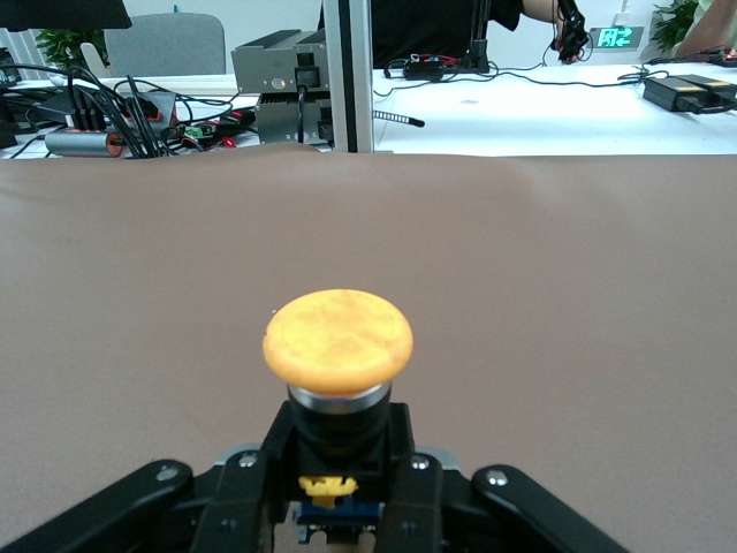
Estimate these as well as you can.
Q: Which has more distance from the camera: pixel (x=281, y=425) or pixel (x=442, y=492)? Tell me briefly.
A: Looks like pixel (x=281, y=425).
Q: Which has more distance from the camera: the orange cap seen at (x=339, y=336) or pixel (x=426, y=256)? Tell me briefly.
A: Looks like pixel (x=426, y=256).
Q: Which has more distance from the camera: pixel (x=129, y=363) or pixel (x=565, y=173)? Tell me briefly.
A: Looks like pixel (x=565, y=173).
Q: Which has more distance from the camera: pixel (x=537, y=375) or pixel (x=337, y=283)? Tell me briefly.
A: Looks like pixel (x=337, y=283).
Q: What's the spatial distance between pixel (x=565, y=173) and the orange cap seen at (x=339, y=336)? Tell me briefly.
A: Close to 0.419 meters.
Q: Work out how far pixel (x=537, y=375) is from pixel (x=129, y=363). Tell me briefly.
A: Best guess: 0.214 meters.
